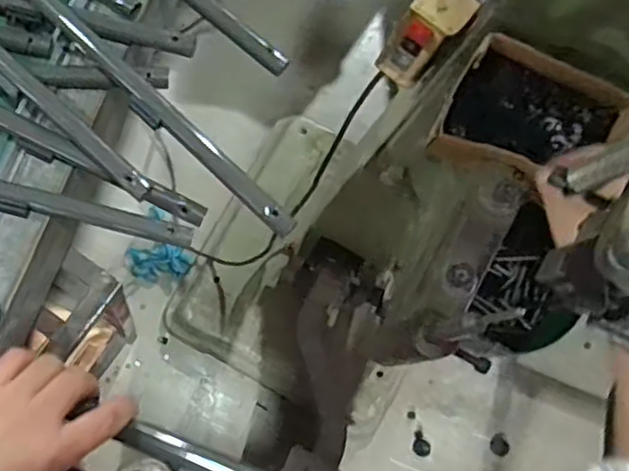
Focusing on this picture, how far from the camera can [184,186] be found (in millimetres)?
1436

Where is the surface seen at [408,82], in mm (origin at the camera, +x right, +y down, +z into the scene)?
(89, -161, 740)

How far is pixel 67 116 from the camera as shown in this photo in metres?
0.55

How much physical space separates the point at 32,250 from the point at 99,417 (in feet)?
0.70

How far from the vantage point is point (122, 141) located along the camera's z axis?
144.1cm

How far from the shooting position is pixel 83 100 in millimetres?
566

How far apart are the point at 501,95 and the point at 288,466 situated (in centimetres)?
81.8

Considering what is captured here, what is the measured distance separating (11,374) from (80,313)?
32.3 centimetres

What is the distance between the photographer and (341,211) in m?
1.25

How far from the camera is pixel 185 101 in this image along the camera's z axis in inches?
60.21

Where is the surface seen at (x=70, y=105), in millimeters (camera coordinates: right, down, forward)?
(-220, -117, 557)

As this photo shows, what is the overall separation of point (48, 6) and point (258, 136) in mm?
1037

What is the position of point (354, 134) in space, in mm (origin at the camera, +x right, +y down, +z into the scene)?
(63, -195, 1330)

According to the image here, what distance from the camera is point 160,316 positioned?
136.8cm

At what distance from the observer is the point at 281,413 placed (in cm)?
132.4

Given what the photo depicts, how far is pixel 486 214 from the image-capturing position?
1.826 feet

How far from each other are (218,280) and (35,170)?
2.656 feet

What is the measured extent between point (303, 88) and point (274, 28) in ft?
0.51
